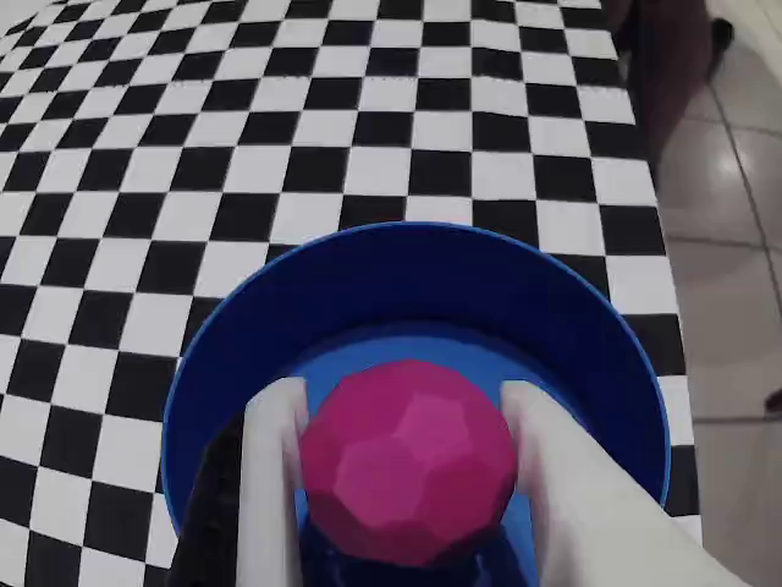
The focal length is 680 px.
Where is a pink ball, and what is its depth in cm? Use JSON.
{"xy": [408, 453], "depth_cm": 9.4}
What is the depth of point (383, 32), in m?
0.257
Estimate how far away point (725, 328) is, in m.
0.805
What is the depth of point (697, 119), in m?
1.027
